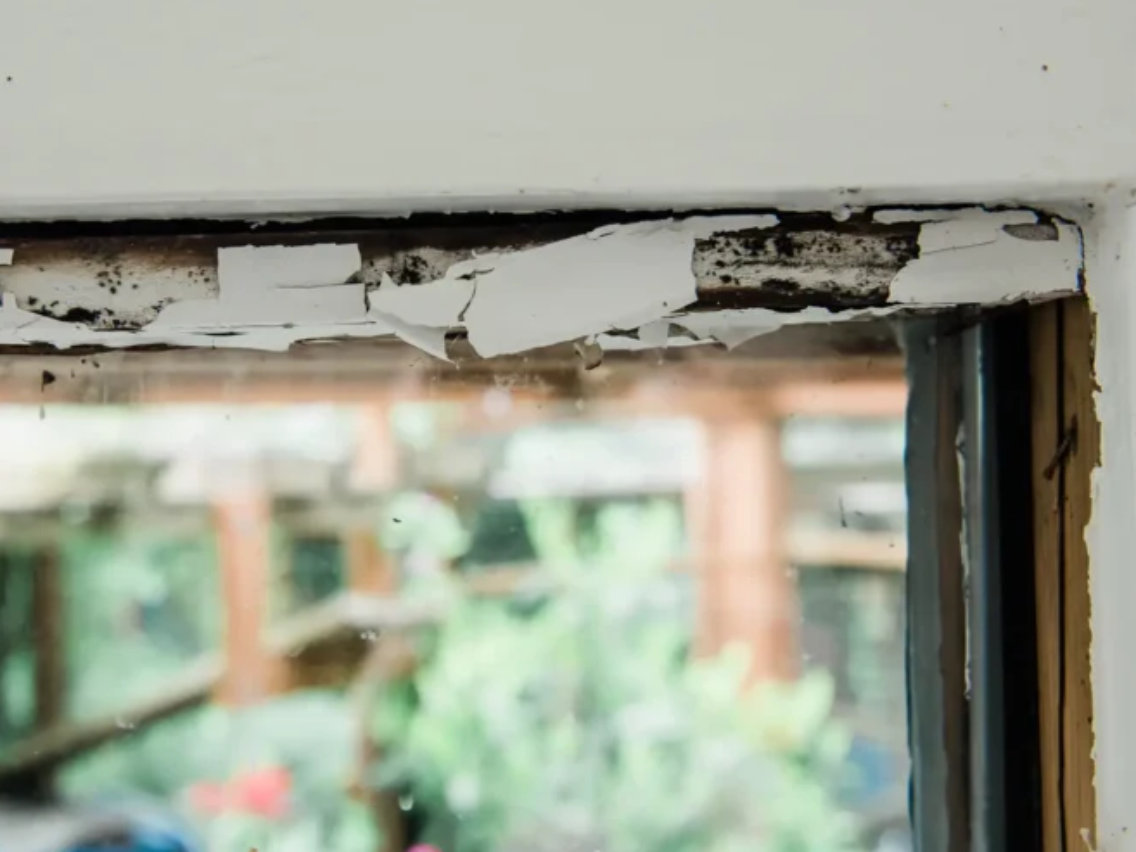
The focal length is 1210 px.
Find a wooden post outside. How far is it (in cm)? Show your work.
Pixel: (746, 543)
Endpoints: (735, 420), (759, 678)
Size in pixels = sqrt((759 - 735)**2 + (678 - 420)**2) = 259 px
Actual size ~ 35.0 cm
Depth = focal length * actual size / size in pixels = 1210 * 35.0 / 259 = 163.5 cm
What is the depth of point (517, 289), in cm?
125.9
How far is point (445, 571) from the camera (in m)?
1.603
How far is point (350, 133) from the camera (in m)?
1.178
